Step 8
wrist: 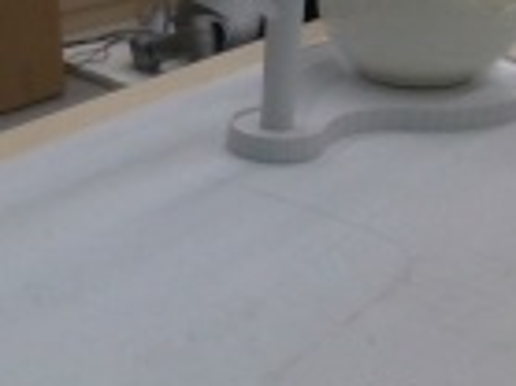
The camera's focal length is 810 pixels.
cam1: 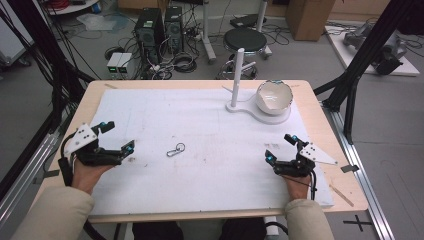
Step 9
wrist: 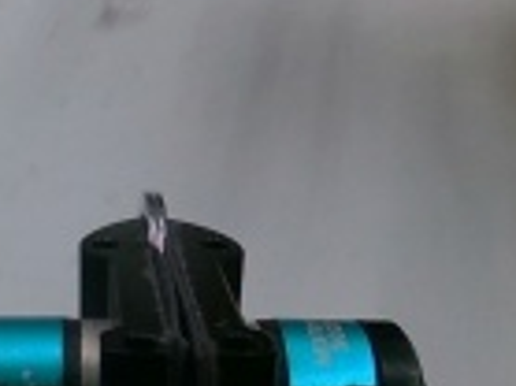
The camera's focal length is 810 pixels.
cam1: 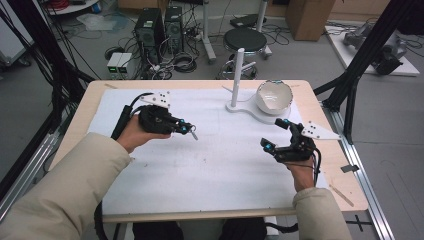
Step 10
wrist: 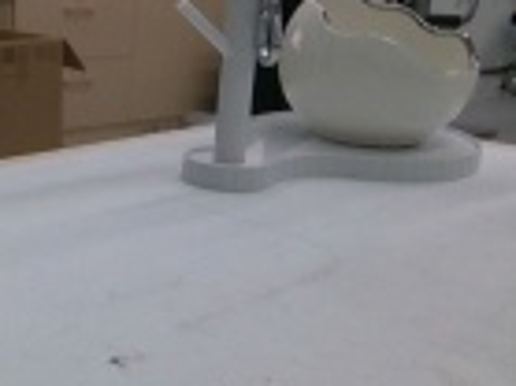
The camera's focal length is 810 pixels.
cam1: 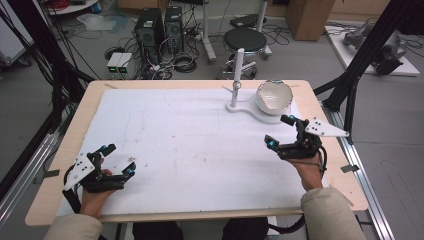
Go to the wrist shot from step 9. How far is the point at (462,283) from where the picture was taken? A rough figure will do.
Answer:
332 millimeters
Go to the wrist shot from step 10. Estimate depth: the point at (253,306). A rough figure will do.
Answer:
339 millimeters
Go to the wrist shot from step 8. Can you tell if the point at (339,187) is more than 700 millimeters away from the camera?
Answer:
no
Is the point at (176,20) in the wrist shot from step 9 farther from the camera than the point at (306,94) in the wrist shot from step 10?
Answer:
no
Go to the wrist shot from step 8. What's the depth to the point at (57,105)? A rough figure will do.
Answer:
2304 millimeters
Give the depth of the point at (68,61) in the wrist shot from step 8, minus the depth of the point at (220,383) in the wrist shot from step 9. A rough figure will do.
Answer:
2560 millimeters
